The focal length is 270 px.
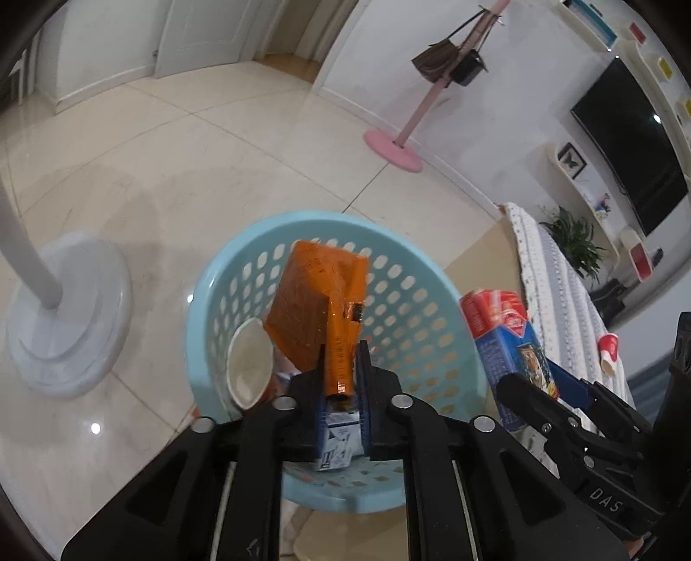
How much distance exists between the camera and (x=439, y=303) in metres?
0.29

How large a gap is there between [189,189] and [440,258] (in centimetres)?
86.2

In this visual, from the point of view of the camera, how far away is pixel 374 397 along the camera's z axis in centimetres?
7.5

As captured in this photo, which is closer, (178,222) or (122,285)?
(122,285)

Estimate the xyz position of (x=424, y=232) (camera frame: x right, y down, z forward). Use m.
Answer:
(0.304, -0.204, 0.984)

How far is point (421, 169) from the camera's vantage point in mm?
1331

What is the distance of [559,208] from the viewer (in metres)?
1.23

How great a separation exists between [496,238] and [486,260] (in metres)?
0.05

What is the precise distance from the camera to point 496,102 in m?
1.04

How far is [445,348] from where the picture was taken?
0.28 meters

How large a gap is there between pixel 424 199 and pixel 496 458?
1231 millimetres

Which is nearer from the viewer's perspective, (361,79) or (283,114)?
(283,114)

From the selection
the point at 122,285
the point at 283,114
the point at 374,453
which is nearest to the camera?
the point at 374,453

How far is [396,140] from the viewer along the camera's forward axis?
128.1 cm

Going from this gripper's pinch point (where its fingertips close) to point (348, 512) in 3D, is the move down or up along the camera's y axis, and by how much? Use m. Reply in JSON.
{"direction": "down", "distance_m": 0.109}

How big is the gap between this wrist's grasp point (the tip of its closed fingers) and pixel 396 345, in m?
0.23

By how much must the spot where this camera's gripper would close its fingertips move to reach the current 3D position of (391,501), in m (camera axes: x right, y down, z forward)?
(0.031, 0.112, 0.004)

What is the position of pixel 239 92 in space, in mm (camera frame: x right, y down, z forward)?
(-561, -1017, 1050)

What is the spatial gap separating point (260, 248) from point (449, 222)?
1.10 meters

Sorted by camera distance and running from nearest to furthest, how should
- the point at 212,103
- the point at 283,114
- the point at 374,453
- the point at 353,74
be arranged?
the point at 374,453 → the point at 212,103 → the point at 283,114 → the point at 353,74

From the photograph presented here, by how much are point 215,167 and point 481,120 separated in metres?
1.39

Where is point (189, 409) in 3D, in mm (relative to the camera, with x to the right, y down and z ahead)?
(-274, 218, 373)

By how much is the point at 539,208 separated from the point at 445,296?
160.8 centimetres

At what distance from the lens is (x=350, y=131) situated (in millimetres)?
1238

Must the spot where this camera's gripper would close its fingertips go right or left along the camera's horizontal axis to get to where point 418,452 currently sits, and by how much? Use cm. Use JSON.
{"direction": "right", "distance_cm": 1.7}

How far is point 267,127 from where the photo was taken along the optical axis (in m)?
0.95

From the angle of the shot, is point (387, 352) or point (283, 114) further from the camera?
point (283, 114)
